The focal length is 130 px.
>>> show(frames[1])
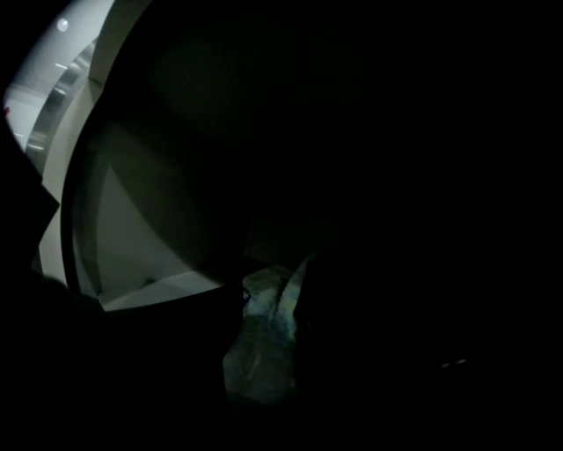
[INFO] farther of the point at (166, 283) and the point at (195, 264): point at (195, 264)
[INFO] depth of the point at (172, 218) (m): 0.157
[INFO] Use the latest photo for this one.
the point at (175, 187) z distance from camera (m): 0.149
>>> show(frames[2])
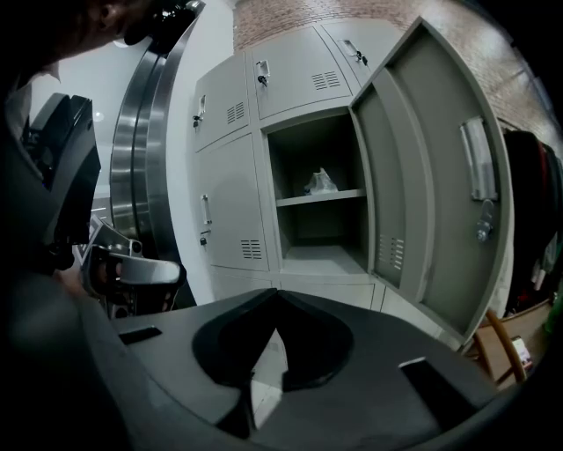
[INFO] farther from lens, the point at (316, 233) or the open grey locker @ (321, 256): point at (316, 233)
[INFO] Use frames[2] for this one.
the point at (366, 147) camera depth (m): 0.248
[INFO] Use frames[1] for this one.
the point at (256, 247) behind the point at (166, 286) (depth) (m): 0.222
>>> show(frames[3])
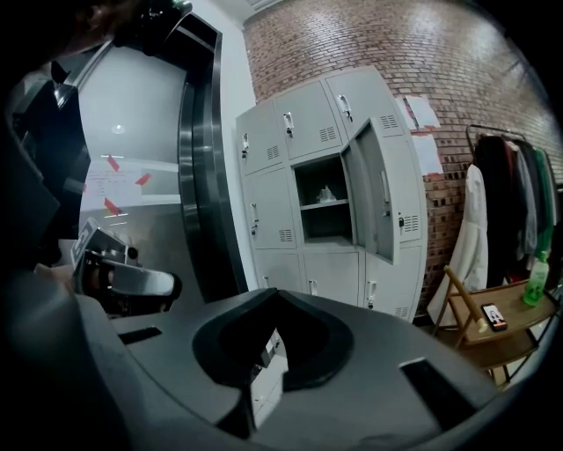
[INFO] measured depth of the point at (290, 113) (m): 0.589
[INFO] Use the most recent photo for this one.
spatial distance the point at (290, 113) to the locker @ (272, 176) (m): 0.355
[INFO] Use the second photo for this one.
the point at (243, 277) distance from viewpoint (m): 0.436
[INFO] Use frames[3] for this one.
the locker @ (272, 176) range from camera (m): 0.688
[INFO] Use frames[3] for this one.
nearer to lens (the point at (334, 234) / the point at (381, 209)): point at (381, 209)
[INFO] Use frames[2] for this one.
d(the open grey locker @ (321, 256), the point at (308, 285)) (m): 0.137
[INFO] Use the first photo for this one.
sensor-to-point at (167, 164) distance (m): 0.128
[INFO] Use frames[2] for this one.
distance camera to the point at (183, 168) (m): 0.457
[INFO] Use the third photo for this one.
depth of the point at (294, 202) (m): 0.651
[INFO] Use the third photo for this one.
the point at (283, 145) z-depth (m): 0.634
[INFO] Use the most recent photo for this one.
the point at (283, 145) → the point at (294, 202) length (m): 0.304
